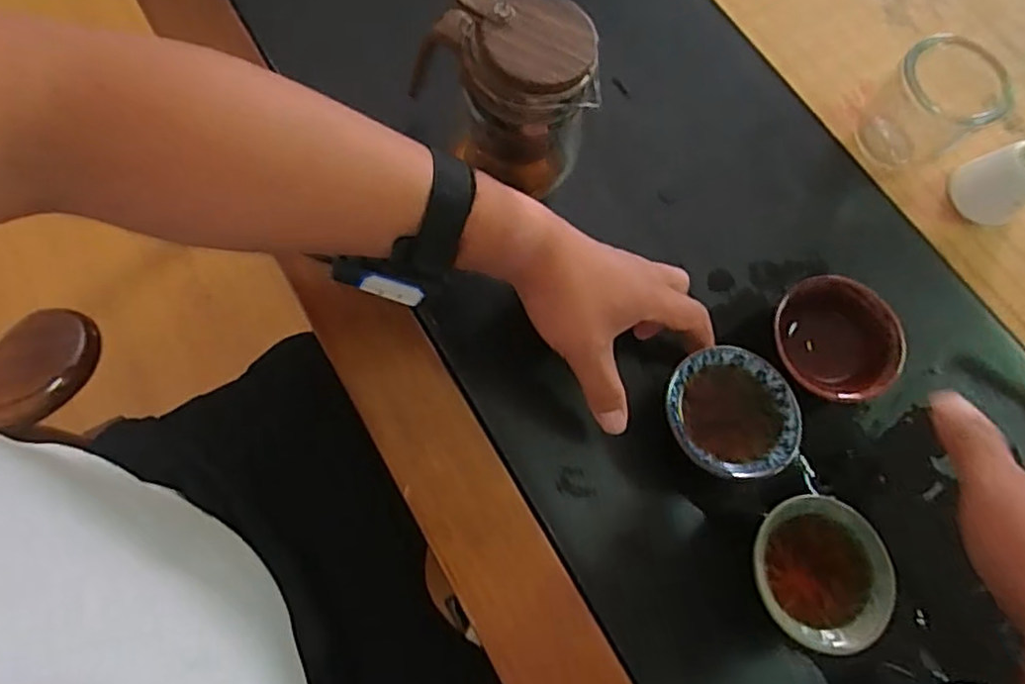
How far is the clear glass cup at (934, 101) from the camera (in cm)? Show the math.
Edge pixels: (857, 146), (1000, 62)
Actual span ≈ 12.4 cm
Span in the image = √((1000 − 857)² + (146 − 62)²) = 166 px
Focal length ≈ 640 px
Depth = focal length × actual span / span in the image = 640 × 12.4 / 166 = 47.8 cm
